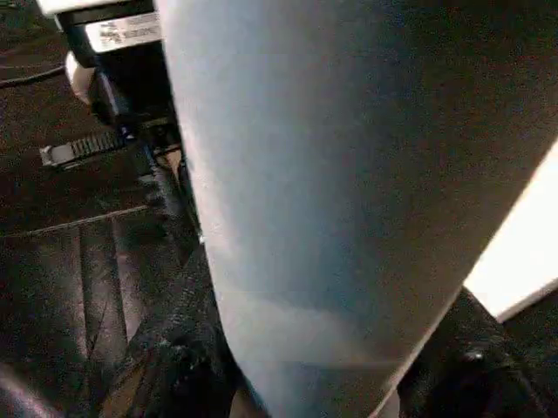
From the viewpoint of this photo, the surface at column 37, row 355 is 17.1 cm away.
